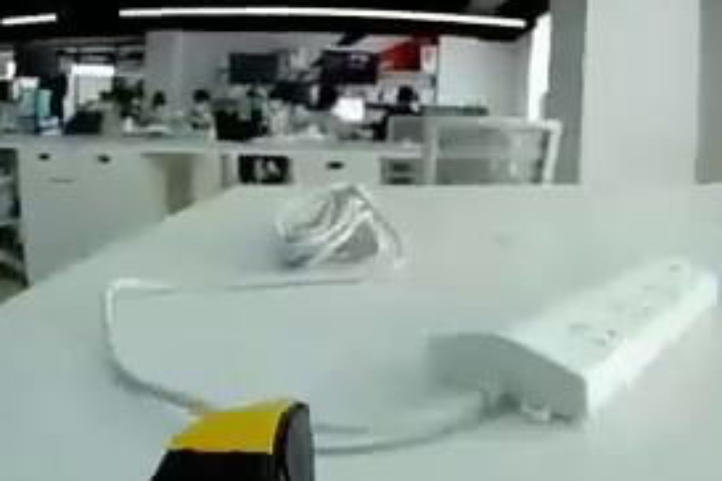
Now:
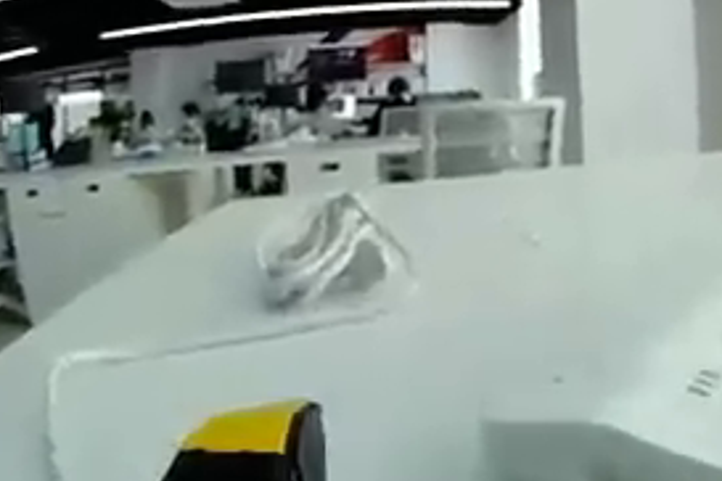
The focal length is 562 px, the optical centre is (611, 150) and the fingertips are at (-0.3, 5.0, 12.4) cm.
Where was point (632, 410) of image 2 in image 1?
[527, 334]
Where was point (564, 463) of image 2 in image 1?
[477, 363]
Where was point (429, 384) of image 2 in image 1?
[400, 323]
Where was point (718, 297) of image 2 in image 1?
[621, 282]
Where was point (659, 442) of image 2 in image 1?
[539, 353]
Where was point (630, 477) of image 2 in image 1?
[519, 375]
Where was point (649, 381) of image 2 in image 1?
[545, 320]
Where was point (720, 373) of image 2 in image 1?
[597, 323]
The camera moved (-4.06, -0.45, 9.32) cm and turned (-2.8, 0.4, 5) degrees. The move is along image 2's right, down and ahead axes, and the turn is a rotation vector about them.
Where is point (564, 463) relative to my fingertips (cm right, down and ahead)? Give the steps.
Match in image 1: (477, 363)
Lens distortion: too large to triangulate
Depth by eye ≈ 15.5 cm
Right of the camera ≈ -1.5 cm
Down from the camera ≈ 9.8 cm
Offset = (right, down, depth) − fingertips = (-1.5, 9.8, 15.5) − (-0.3, 5.0, 12.4) = (-1.2, 4.8, 3.1) cm
Between the fingers? no
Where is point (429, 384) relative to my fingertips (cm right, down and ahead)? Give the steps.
Match in image 1: (400, 323)
Lens distortion: large, but it has little effect on this depth
With the camera's turn undone = (400, 323) rotated by (2.8, -0.4, -5) degrees = (413, 311)
Shift in y = 311 − 384 = -73 px
Pixels from centre = 311 − 150 = 161 px
Depth = (focal length × move down − pixels from centre × move ahead) ÷ shift = (562 × (-0.45) − 161 × 9.32) ÷ (-73) = (-252.9 − 1500.52) ÷ (-73) = -1753.42 ÷ (-73) = 24.0 cm
Right of the camera ≈ -8.6 cm
Down from the camera ≈ 11.1 cm
Offset = (right, down, depth) − fingertips = (-8.6, 11.1, 24.0) − (-0.3, 5.0, 12.4) = (-8.3, 6.1, 11.6) cm
Between the fingers? no
